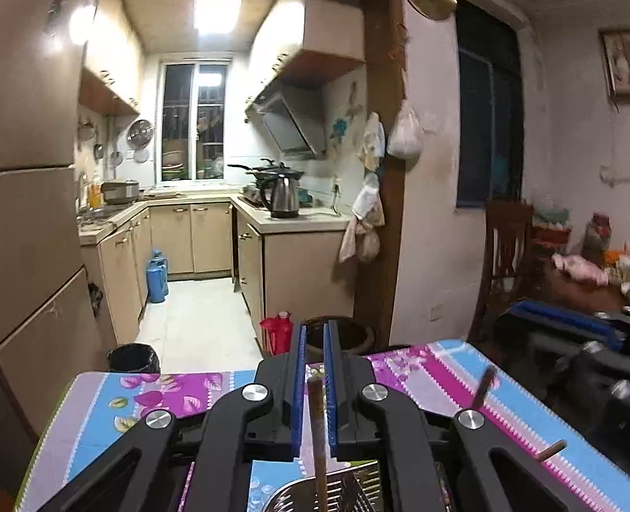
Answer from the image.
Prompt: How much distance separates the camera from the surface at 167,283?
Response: About 274.7 cm from the camera.

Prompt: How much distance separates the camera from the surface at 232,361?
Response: About 170.7 cm from the camera.

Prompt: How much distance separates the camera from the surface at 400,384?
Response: About 48.8 cm from the camera.

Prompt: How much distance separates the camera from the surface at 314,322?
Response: About 168.7 cm from the camera.

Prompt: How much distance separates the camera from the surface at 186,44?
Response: About 241.6 cm from the camera.

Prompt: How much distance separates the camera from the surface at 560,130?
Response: About 158.9 cm from the camera.

